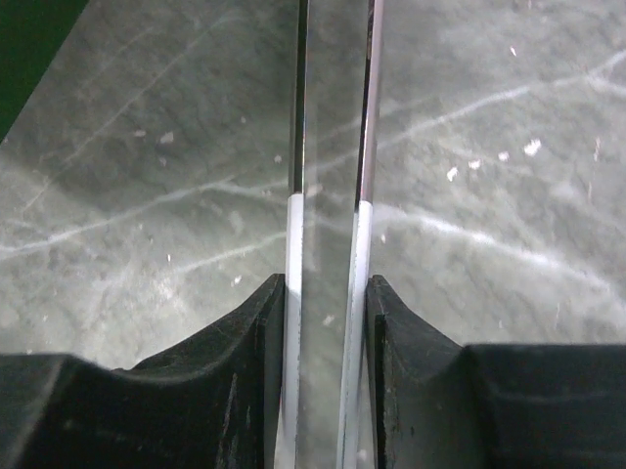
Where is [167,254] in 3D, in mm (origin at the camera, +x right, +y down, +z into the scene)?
(-57, 8, 171)

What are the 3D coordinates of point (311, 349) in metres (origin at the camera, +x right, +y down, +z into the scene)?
(0.000, 0.041, 0.153)

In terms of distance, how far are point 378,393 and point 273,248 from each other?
0.224 ft

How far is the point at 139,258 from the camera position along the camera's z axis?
174 mm

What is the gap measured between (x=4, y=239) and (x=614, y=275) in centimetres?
23.9

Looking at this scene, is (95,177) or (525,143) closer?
(525,143)

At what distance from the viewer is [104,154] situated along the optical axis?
7.30 inches

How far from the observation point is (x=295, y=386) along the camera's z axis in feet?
0.491

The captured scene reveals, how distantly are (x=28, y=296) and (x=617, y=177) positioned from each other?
231 mm

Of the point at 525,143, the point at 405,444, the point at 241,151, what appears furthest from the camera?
the point at 241,151

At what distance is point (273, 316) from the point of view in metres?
0.124

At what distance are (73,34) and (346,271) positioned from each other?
0.166 metres

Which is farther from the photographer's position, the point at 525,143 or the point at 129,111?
the point at 129,111

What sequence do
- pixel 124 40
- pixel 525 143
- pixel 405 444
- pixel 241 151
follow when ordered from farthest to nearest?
1. pixel 124 40
2. pixel 241 151
3. pixel 525 143
4. pixel 405 444

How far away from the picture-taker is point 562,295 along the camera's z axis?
13.9 centimetres

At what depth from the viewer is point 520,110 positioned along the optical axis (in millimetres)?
152

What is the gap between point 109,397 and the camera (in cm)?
4.4

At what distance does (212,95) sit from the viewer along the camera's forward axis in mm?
180

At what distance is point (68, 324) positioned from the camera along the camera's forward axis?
0.175 meters

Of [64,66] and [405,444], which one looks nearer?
[405,444]

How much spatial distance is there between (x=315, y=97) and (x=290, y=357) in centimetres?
10.1

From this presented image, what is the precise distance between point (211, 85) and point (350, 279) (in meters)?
0.101

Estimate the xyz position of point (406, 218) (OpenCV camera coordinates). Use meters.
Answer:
(0.035, -0.006, 0.154)
